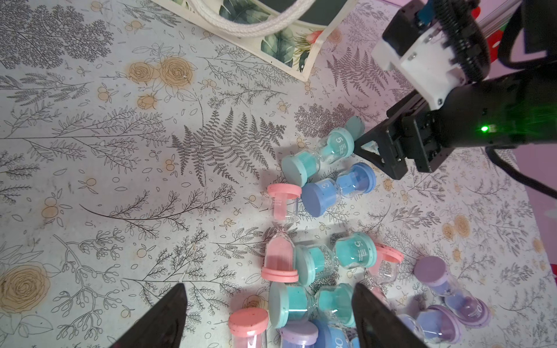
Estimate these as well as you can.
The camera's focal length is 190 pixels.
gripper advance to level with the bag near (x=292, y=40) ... 11.5 inches.
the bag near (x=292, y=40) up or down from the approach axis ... Up.
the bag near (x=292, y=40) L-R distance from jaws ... 1.3 inches to the right.
